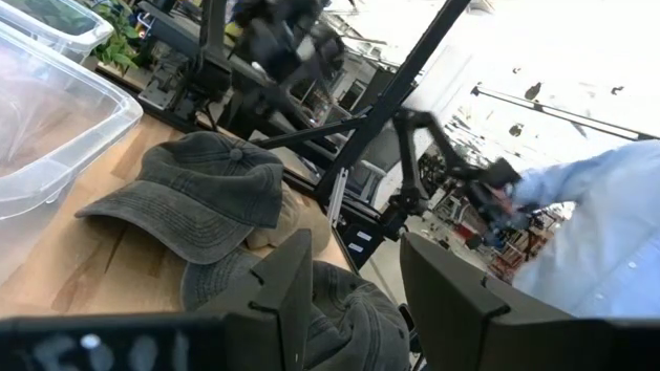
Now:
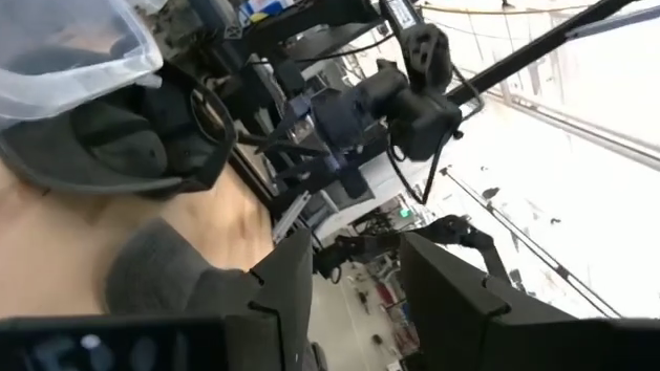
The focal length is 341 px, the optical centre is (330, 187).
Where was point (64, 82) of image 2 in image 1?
[43, 167]
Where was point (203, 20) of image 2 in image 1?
[179, 54]
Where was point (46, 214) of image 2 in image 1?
[113, 283]
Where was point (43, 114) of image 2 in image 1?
[36, 203]
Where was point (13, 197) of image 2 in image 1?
[83, 278]
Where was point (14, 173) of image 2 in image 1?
[73, 259]
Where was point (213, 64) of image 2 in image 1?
[206, 90]
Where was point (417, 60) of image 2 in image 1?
moved
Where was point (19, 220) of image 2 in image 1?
[93, 297]
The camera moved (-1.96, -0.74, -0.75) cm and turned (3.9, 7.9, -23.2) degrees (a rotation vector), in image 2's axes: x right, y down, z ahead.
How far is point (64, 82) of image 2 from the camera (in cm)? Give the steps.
In image 1: (43, 167)
Lens distortion: small
With the camera's turn undone = (43, 167) rotated by (-3.9, -7.9, 23.2) degrees = (-10, 54)
Disparity in x = -10 - 64 = -74 px
Pixels from centre = -10 - 330 = -340 px
Depth = (focal length × move right - pixels from centre × move ahead) / disparity = (341 × (-1.96) - (-340) × (-0.75)) / (-74) = (-668.36 - 255) / (-74) = -923.36 / (-74) = 12.5 cm
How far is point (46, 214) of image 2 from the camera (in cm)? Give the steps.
In image 1: (113, 283)
Lens distortion: small
With the camera's turn undone = (113, 283) rotated by (-3.9, -7.9, 23.2) degrees = (8, 204)
Disparity in x = 8 - 46 = -38 px
Pixels from centre = 8 - 330 = -322 px
Depth = (focal length × move right - pixels from centre × move ahead) / disparity = (341 × (-1.96) - (-322) × (-0.75)) / (-38) = (-668.36 - 241.5) / (-38) = -909.86 / (-38) = 23.9 cm
